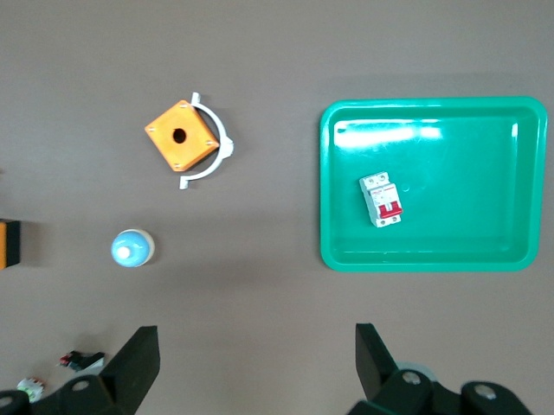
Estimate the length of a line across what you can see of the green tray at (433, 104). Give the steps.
Actual size ≈ 26.4 cm
Edges: (434, 98), (434, 271)
Apparent size = 271 − 98 = 173 px
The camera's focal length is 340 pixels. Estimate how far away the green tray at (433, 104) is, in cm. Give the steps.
Distance = focal length × actual size / apparent size = 340 × 26.4 / 173 = 51.9 cm
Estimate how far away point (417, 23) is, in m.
0.502
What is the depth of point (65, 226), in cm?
57.0
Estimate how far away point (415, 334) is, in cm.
56.0
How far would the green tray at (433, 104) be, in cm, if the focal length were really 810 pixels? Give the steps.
Distance = focal length × actual size / apparent size = 810 × 26.4 / 173 = 123.6 cm
